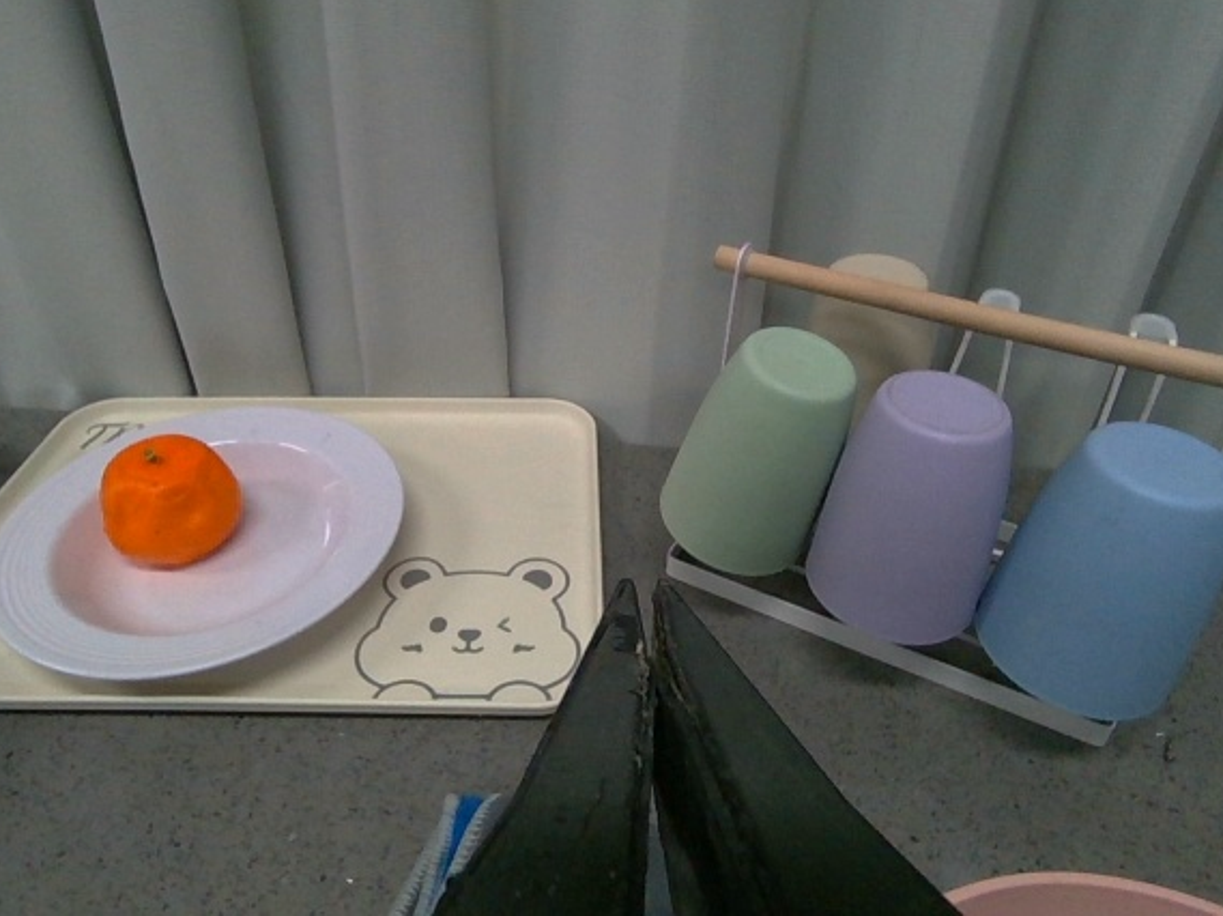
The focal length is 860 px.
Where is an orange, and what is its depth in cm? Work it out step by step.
Pixel: (170, 491)
Opposite edges: (170, 435), (170, 566)
Size in the image = 566 - 435 = 131 px
Real size ≈ 7.4 cm
Depth = focal length · real size / size in the image = 860 · 7.4 / 131 = 48.6 cm
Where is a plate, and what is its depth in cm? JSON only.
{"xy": [74, 605], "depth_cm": 44.1}
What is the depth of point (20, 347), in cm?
62.7
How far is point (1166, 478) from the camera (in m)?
0.309
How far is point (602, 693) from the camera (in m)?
0.079
